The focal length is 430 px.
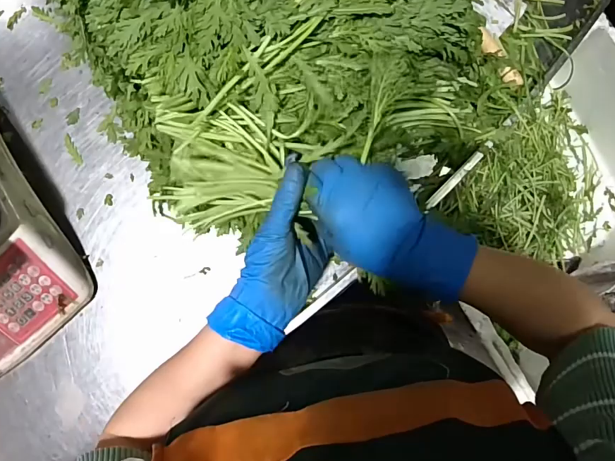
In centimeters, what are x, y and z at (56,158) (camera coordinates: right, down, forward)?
(-31.7, -9.3, 48.1)

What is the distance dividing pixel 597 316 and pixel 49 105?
0.656 metres

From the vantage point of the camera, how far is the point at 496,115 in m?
0.476

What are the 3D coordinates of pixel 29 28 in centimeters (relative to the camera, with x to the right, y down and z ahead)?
(-39.4, -30.3, 48.9)

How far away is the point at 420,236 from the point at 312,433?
0.165 m

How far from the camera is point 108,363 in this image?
0.466 metres

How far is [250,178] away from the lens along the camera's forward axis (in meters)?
0.349

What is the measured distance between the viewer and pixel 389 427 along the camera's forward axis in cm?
21.3

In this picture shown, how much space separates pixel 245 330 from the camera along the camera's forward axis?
13.44 inches

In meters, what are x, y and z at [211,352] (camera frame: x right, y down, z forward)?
(-0.077, 0.103, 0.346)

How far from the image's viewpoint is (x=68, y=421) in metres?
0.458

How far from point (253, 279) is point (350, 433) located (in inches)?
6.40

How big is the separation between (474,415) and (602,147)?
3.055 feet

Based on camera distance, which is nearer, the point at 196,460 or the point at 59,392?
the point at 196,460

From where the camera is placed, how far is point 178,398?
329 millimetres

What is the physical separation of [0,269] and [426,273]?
440mm

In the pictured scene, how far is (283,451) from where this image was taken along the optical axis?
0.222 metres

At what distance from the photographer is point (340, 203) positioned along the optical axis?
12.89 inches

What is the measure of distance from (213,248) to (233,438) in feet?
0.892
